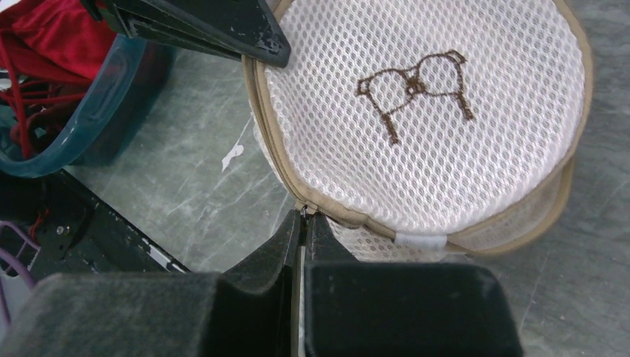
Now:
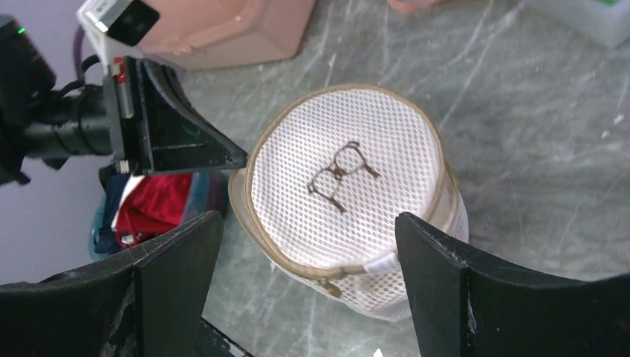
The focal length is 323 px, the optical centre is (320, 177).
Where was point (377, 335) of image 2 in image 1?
hidden
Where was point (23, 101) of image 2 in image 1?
out of view
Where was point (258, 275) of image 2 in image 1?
[201, 171]
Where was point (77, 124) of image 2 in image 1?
out of view
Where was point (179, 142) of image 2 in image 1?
out of view
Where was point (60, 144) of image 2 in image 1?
out of view
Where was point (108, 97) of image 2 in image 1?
out of view
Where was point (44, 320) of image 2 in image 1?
on the gripper
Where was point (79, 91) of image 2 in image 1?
out of view
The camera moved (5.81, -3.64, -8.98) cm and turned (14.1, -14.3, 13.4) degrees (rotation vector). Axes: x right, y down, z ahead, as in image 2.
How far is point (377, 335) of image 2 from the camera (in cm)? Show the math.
Same point in image 1: hidden, so can't triangulate
Depth by eye ~ 31.4 cm
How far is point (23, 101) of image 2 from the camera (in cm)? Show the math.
Same point in image 1: out of view, so can't triangulate
Depth by eye ~ 26.1 cm
